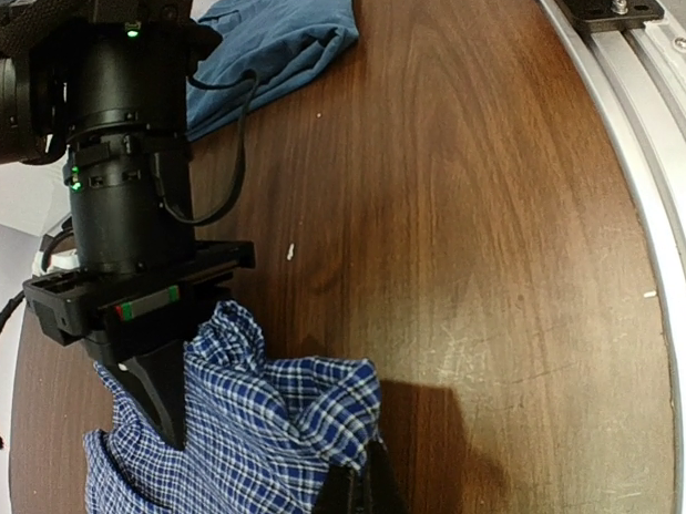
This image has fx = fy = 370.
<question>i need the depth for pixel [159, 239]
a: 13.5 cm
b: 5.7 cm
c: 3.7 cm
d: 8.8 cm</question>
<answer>a: 13.5 cm</answer>
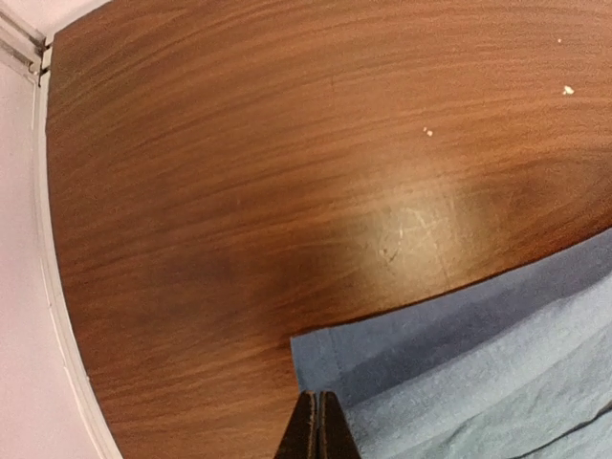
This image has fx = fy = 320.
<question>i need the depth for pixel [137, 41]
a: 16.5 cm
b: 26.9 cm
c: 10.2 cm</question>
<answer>a: 16.5 cm</answer>
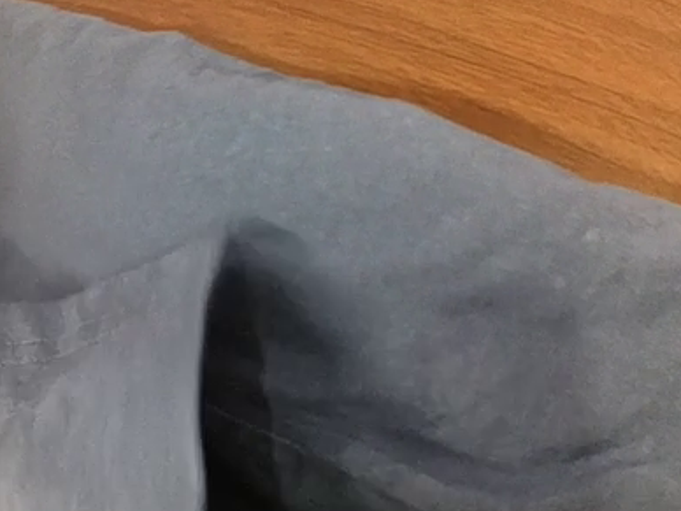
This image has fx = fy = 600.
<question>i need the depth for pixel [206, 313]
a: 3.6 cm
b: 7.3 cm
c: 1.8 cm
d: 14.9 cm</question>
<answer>d: 14.9 cm</answer>
